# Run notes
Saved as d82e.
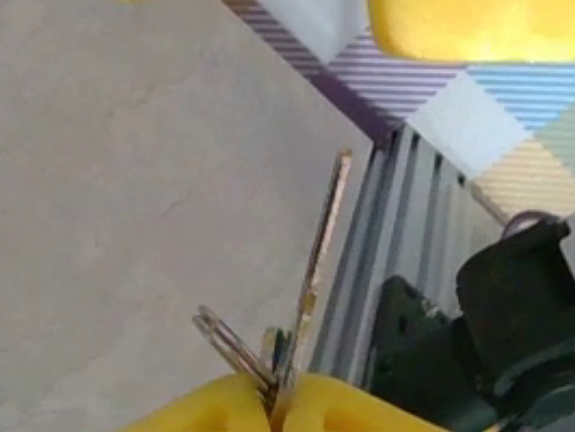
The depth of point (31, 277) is 40.8 centimetres.
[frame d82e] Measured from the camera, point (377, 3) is 8.6 centimetres away.
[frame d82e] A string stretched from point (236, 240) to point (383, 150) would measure 26.4 centimetres.
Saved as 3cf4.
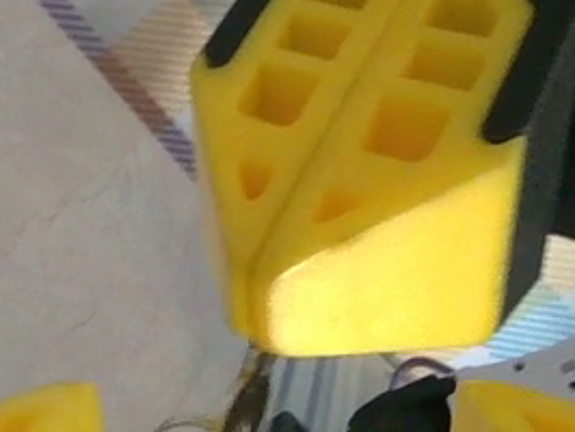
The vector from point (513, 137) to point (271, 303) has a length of 3.6 centimetres.
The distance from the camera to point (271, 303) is 10.4 centimetres.
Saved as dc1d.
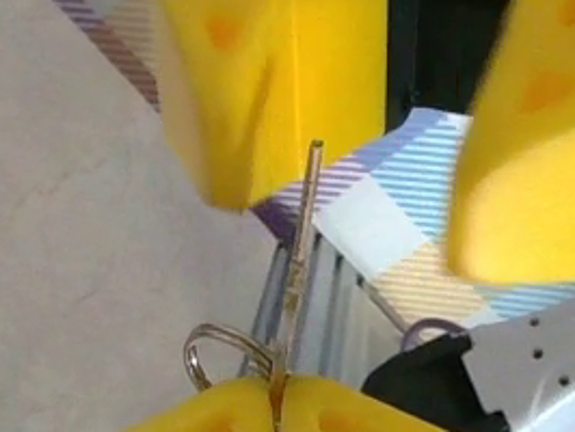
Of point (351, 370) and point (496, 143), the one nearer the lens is point (496, 143).
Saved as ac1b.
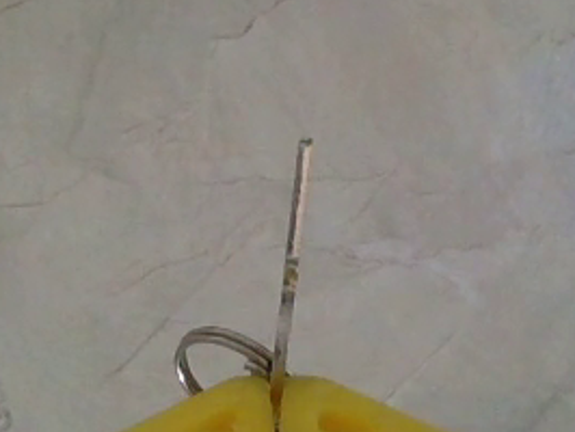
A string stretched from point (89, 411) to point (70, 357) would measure 1.5 centimetres.
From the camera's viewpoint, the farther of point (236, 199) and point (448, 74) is point (448, 74).
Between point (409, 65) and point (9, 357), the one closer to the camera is point (9, 357).
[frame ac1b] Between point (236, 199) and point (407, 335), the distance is 9.5 centimetres.
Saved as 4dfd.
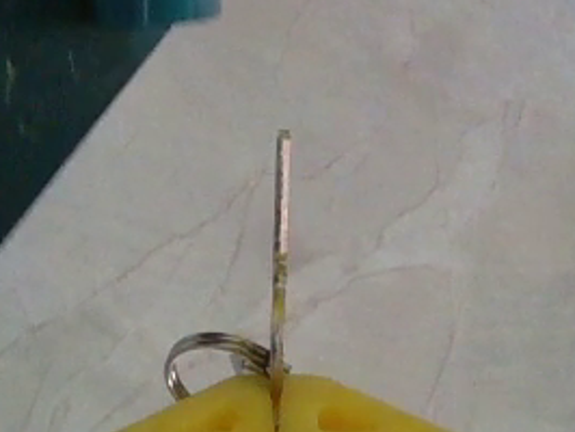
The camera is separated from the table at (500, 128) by 29.7 centimetres.
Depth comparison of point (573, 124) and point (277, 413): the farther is point (573, 124).
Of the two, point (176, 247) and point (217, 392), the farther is point (176, 247).
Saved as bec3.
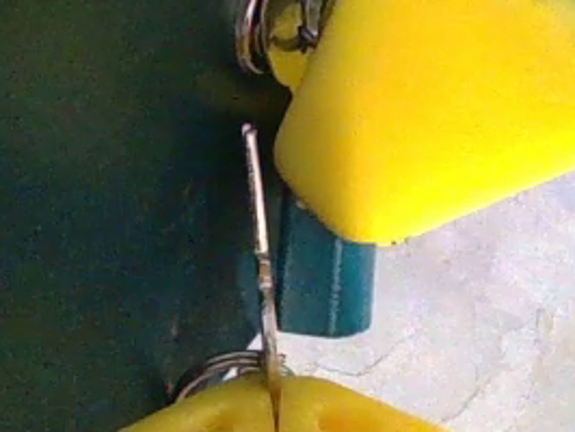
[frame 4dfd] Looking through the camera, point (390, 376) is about 22.7 centimetres away.
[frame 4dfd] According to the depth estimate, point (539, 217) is 28.6 centimetres from the camera.
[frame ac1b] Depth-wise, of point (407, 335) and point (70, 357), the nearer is point (70, 357).
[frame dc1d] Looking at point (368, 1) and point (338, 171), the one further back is point (338, 171).
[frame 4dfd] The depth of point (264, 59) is 25.4 centimetres.
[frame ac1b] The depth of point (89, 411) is 22.9 centimetres.
